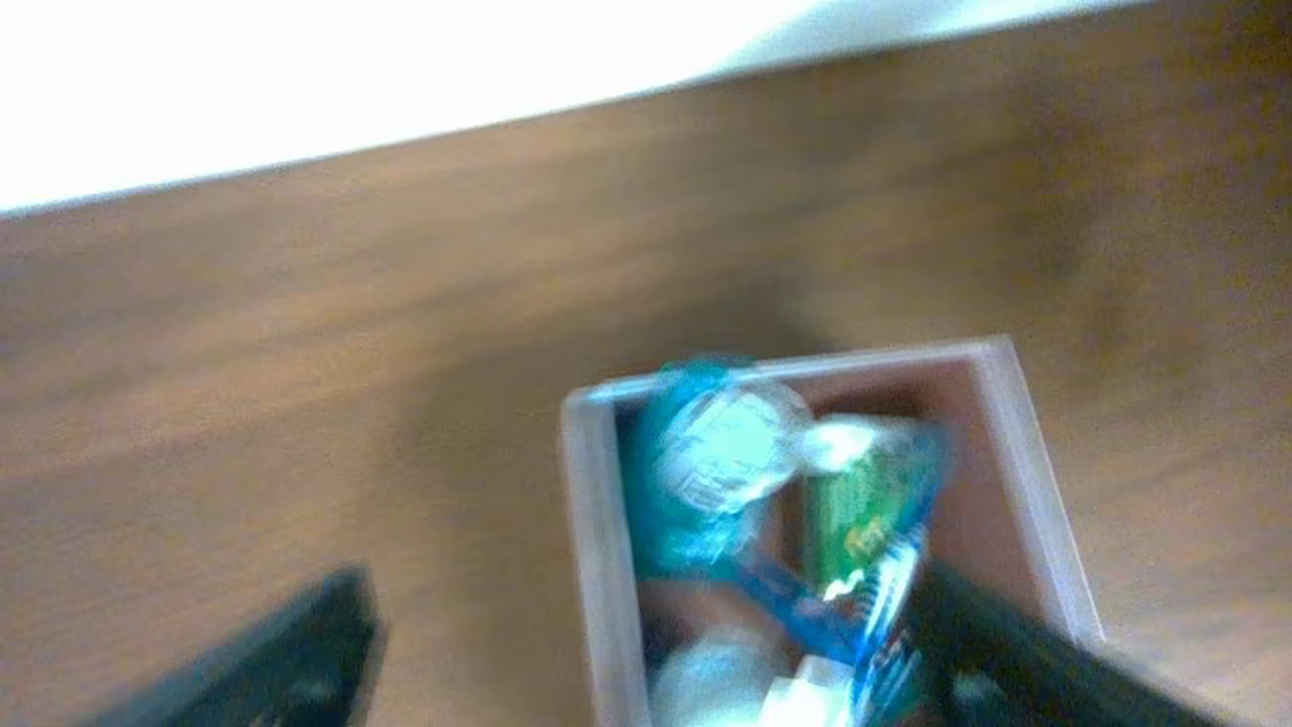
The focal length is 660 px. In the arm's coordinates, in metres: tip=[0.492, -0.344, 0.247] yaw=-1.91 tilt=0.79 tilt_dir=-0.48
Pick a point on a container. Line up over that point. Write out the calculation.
Container: pixel (602, 586)
Going straight down, the gripper lands at: (576, 586)
Error right in the image ≈ 0.006 m
Error up in the image ≈ 0.000 m
Image right, in the arm's axes = (cos(yaw), sin(yaw)) = (cos(-1.91), sin(-1.91)) = (-0.333, -0.943)
Image up, in the arm's axes = (-sin(yaw), cos(yaw)) = (0.943, -0.333)
Move = error right · image right + error up · image up = 0.006 · (-0.333, -0.943) + 0.000 · (0.943, -0.333) = (-0.002, -0.006) m
New position = tip + move = (0.492, -0.344) + (-0.002, -0.006) = (0.490, -0.350) m
Length of the move = √((-0.002)² + (-0.006)²) = 0.006 m
Lined up already (within 0.02 m)? 0.006 < 0.02, so yes
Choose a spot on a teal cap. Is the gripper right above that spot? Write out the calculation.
Teal cap: pixel (703, 455)
Going straight down, the gripper lands at: (576, 586)
Error right in the image ≈ 0.025 m
Error up in the image ≈ 0.034 m
Image right, in the arm's axes = (cos(yaw), sin(yaw)) = (cos(-1.91), sin(-1.91)) = (-0.333, -0.943)
Image up, in the arm's axes = (-sin(yaw), cos(yaw)) = (0.943, -0.333)
Move = error right · image right + error up · image up = 0.025 · (-0.333, -0.943) + 0.034 · (0.943, -0.333) = (0.024, -0.035) m
New position = tip + move = (0.492, -0.344) + (0.024, -0.035) = (0.516, -0.379) m
Length of the move = √(0.024² + (-0.035)²) = 0.042 m
Lined up (within 0.02 m)? 0.042 ≥ 0.02, so no
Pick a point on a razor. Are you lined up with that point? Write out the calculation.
Razor: pixel (784, 594)
Going straight down, the gripper lands at: (576, 586)
Error right in the image ≈ 0.107 m
Error up in the image ≈ -0.004 m
Image right, in the arm's axes = (cos(yaw), sin(yaw)) = (cos(-1.91), sin(-1.91)) = (-0.333, -0.943)
Image up, in the arm's axes = (-sin(yaw), cos(yaw)) = (0.943, -0.333)
Move = error right · image right + error up · image up = 0.107 · (-0.333, -0.943) + (-0.004) · (0.943, -0.333) = (-0.039, -0.100) m
New position = tip + move = (0.492, -0.344) + (-0.039, -0.100) = (0.453, -0.444) m
Length of the move = √((-0.039)² + (-0.100)²) = 0.107 m
Lined up (within 0.02 m)? 0.107 ≥ 0.02, so no
